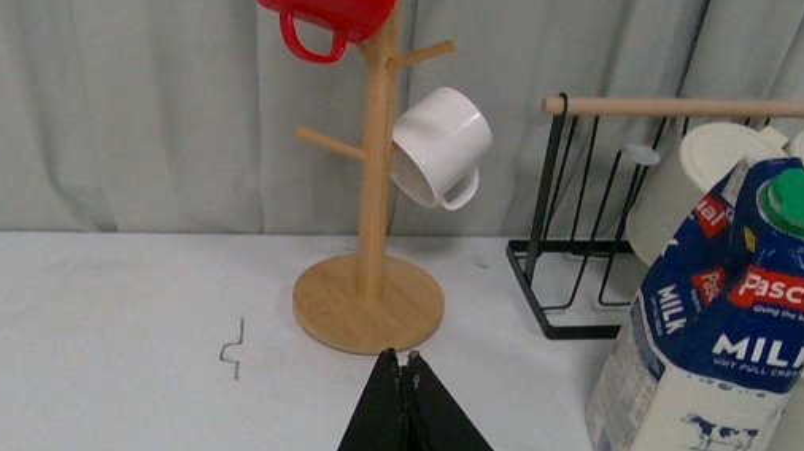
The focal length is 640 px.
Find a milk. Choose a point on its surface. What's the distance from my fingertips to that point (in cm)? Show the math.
Where the fingertips would meet: pixel (386, 356), depth ≈ 10.2 cm
Milk: pixel (709, 340), depth ≈ 30.0 cm
Ahead = object depth - fingertip depth = 30.0 - 10.2 = 19.8 cm
Right of the fingertips ≈ 17.2 cm
Down from the fingertips ≈ 3.5 cm
Straight-line distance = √(ahead² + right² + down²) = √(19.8² + 17.2² + 3.5²) = 26.5 cm
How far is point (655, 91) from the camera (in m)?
0.54
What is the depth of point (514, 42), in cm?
50.2
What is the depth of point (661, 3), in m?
0.49
